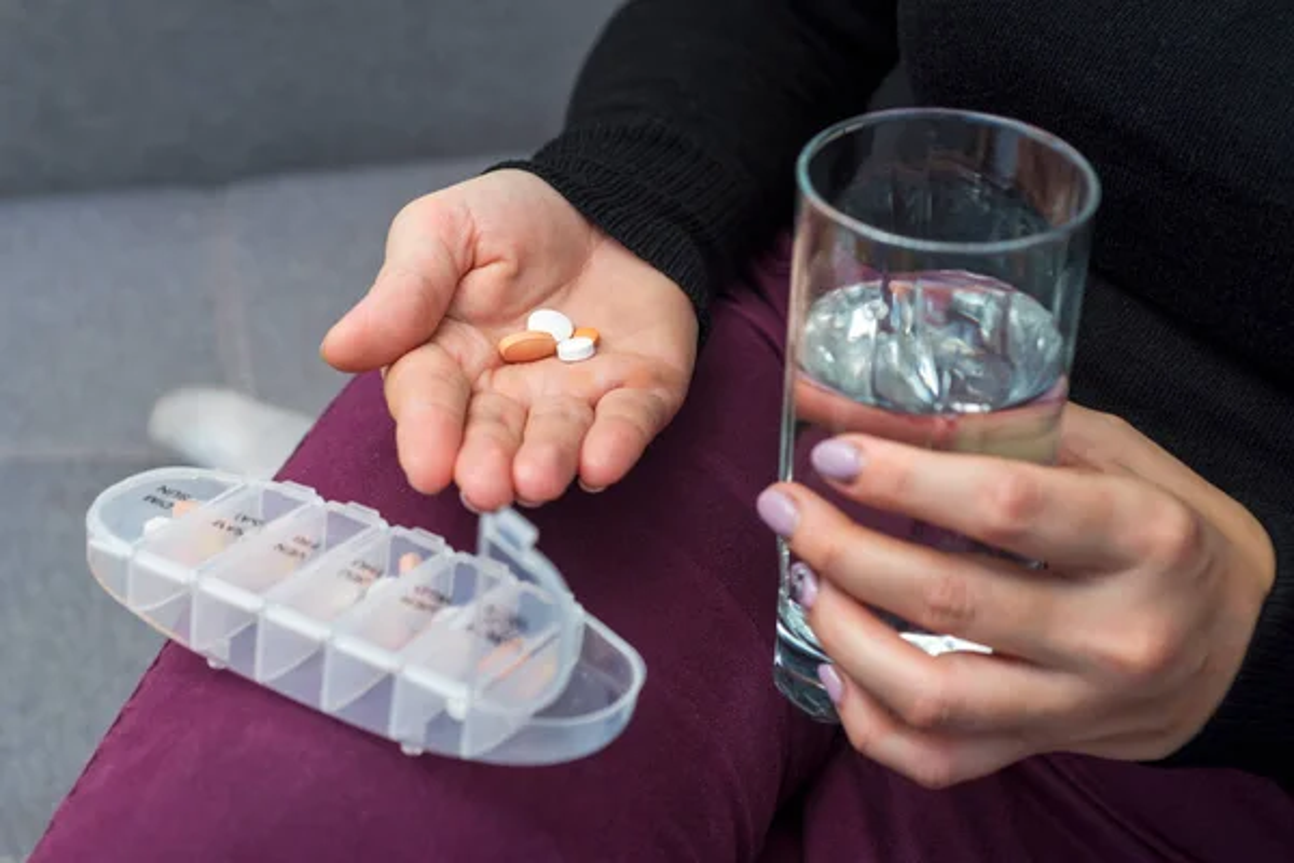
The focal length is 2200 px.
Measure how far the clear drinking glass at (926, 311) and the pill organizer box at (367, 615) are from each other. [m] A rough figure will do. Digits only.
0.15
Which of these is closer to the viewer: the spot at pixel (570, 199) or the pill organizer box at (367, 615)?
pill organizer box at (367, 615)
how far away is the spot at pixel (570, 199) from the spot at pixel (689, 529)
[m] A rough figure will do. Digits only.
0.11
